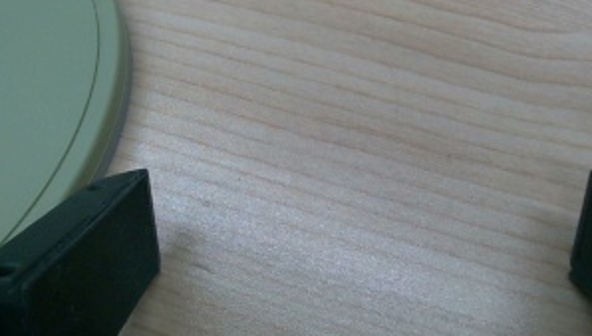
Please tell me the depth of the spot at [245, 124] as seen from the camera. (Unit: cm) A rough figure will do.
11 cm
Next, the distance between the spot at [533, 96] and the spot at [197, 118]. (Unit: cm) A rough figure will do.
9 cm
Estimate the camera's range to the spot at [533, 96]. (Unit: cm) A rough figure will do.
11 cm
